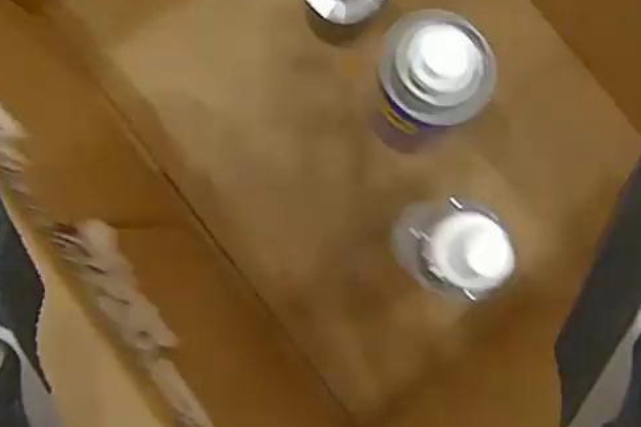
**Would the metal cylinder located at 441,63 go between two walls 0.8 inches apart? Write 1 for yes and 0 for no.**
0

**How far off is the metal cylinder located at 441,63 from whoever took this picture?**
About 22.9 centimeters.

